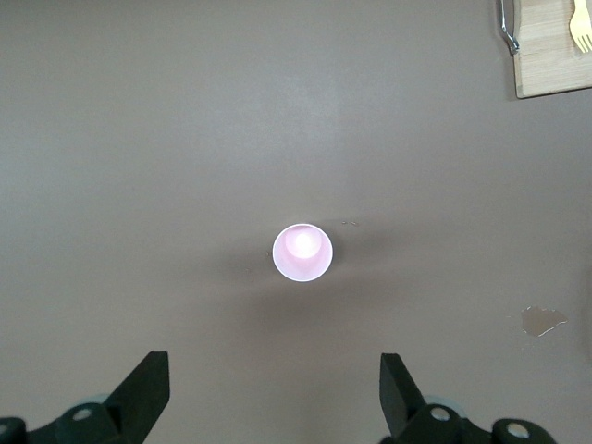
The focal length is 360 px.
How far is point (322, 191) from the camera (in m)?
0.529
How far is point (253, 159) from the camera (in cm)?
52.3
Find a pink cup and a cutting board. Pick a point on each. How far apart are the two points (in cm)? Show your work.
Pink cup: at (302, 249), depth ≈ 54.1 cm
Cutting board: at (549, 64), depth ≈ 49.7 cm
Difference in the image plane ≈ 43.2 cm
Depth difference = 54.1 − 49.7 = 4.4 cm
Total distance = √(difference in the image plane² + depth difference²) = √(43.2² + 4.4²) = 43.4 cm
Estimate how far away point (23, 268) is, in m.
0.552
